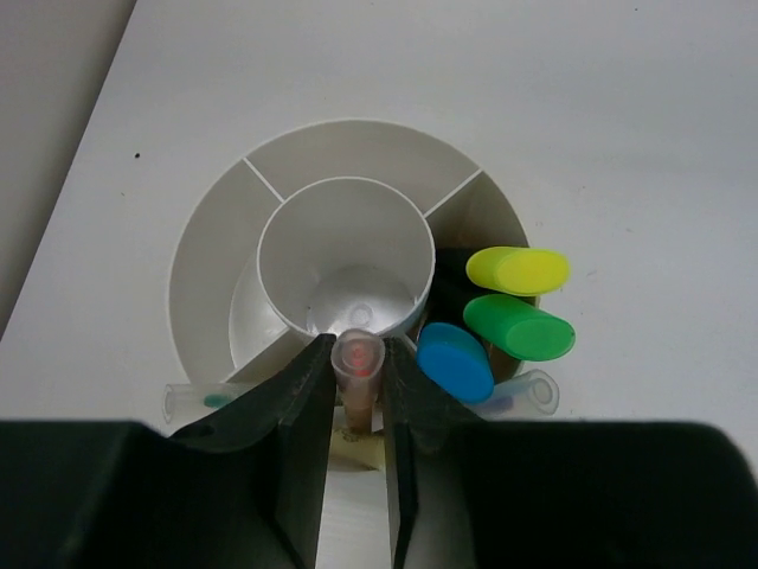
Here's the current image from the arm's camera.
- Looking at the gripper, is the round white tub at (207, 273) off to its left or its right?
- left
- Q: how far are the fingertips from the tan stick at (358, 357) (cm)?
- about 2.1 cm
